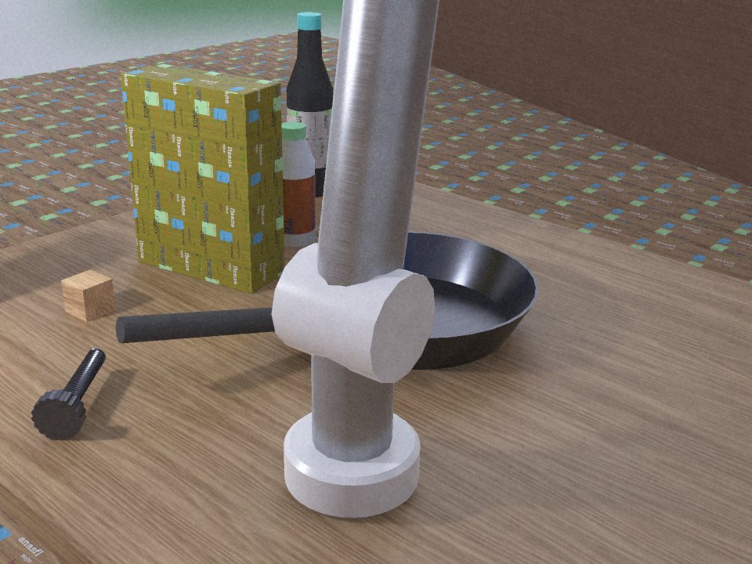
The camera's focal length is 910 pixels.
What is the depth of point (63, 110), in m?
4.833
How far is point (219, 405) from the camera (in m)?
0.752
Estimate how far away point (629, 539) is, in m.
0.616
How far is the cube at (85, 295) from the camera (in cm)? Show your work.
True span ≈ 4.7 cm
Edge pixels: (63, 299), (113, 292)
Span in the image = √((113 − 63)² + (299 − 292)²) = 50 px
Distance = focal length × true span / span in the image = 910 × 4.7 / 50 = 85.5 cm
